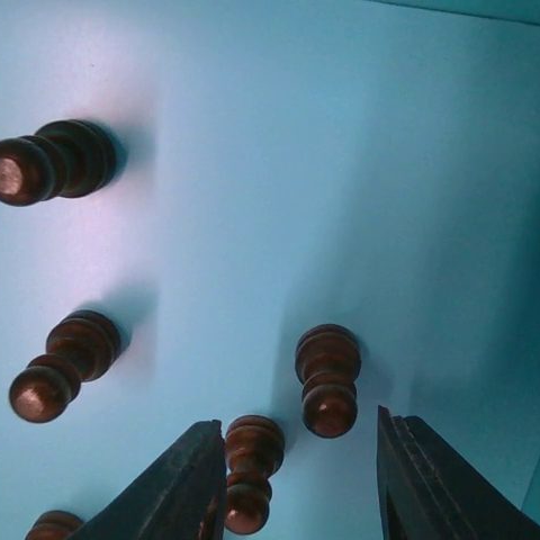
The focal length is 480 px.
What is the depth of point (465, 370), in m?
0.12
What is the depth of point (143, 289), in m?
0.11
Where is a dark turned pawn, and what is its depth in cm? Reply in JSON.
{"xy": [82, 348], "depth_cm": 10.5}
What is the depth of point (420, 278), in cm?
10.9
